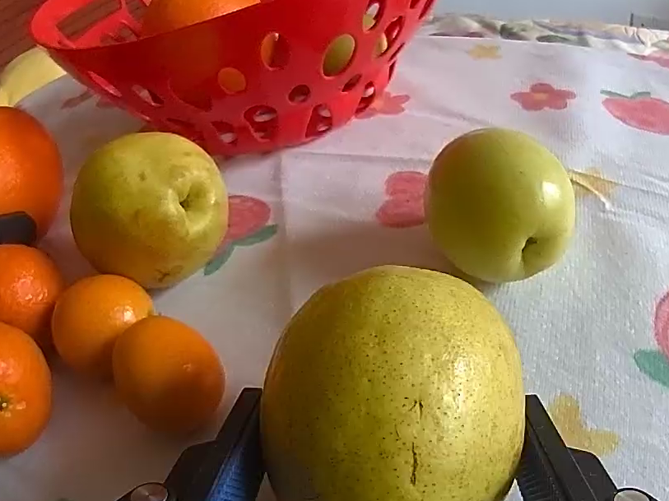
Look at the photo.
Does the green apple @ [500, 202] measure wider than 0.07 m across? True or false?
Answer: False
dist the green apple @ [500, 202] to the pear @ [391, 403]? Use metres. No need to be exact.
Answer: 0.08
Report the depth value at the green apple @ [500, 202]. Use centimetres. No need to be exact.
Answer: 15
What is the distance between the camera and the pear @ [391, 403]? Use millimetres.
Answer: 84
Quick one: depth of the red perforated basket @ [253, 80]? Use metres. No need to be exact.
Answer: 0.19
